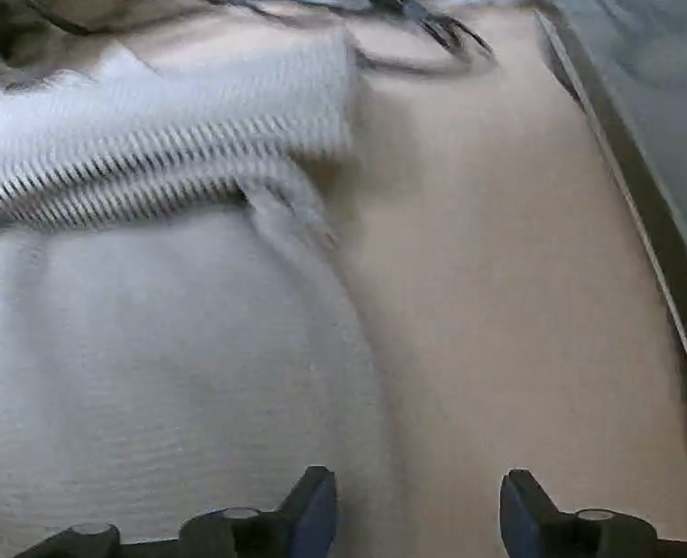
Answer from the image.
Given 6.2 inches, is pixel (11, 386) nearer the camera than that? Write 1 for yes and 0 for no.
0

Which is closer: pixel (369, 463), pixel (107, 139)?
Pixel (369, 463)

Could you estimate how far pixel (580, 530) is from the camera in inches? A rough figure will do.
About 4 inches

